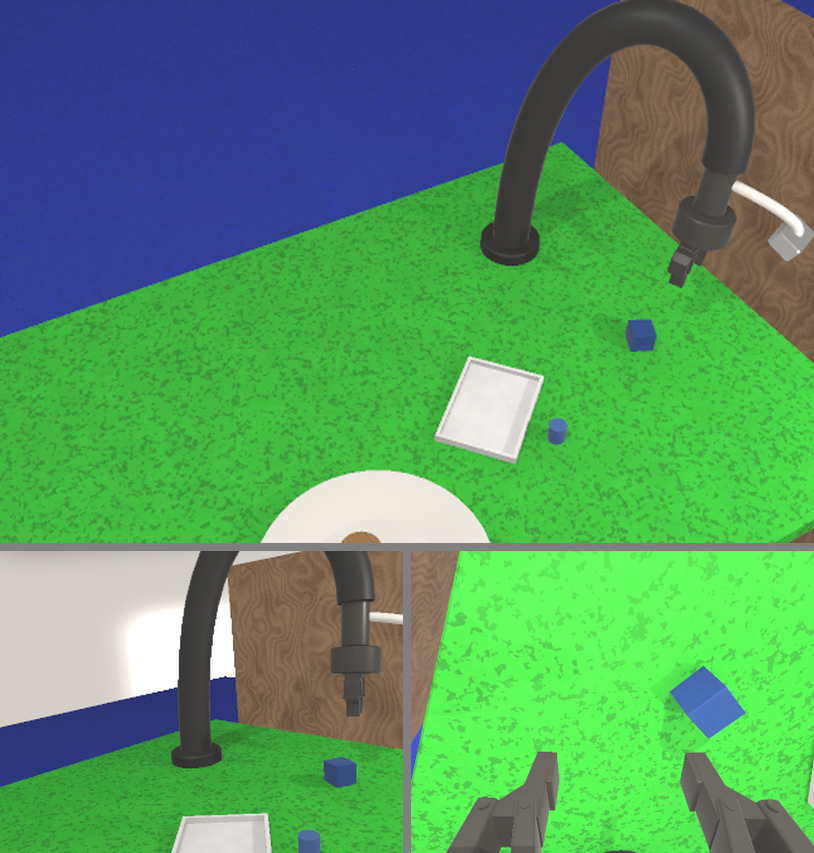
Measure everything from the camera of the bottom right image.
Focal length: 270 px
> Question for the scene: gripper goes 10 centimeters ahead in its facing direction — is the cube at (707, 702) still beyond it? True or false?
false
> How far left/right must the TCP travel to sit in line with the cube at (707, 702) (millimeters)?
I'd say 62 millimeters right.
